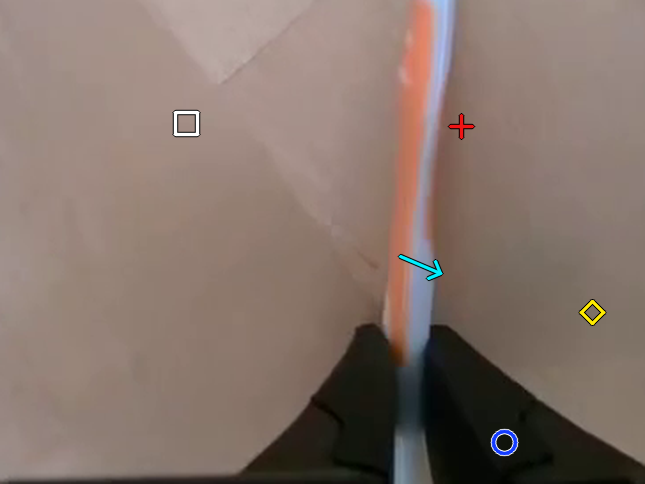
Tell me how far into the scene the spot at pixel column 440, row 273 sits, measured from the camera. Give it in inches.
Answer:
3.7 inches
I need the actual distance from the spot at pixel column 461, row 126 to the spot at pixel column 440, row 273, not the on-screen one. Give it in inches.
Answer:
0.9 inches
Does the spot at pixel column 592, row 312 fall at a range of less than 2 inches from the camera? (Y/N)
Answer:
N
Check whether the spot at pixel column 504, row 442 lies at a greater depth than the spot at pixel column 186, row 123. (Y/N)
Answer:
N
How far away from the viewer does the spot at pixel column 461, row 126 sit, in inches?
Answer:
3.4 inches
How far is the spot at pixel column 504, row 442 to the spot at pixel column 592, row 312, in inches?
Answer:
1.4 inches
